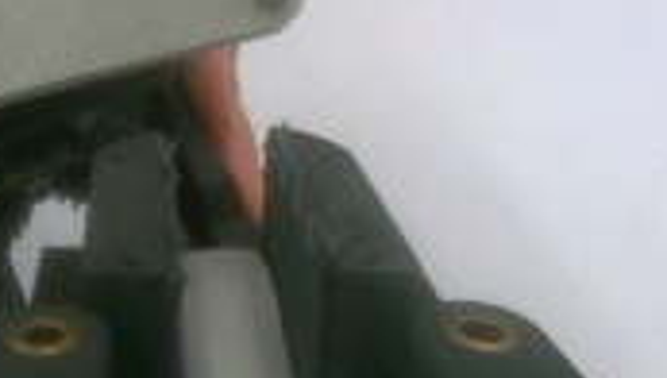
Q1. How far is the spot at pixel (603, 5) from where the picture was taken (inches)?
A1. 16.7 in.

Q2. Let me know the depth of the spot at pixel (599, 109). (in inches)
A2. 14.8 in.

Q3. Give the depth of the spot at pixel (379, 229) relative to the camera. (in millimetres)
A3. 85 mm.

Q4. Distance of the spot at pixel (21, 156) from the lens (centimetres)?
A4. 14.6 cm.

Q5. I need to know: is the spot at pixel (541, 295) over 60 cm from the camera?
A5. No.

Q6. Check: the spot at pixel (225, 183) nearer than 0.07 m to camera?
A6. No.

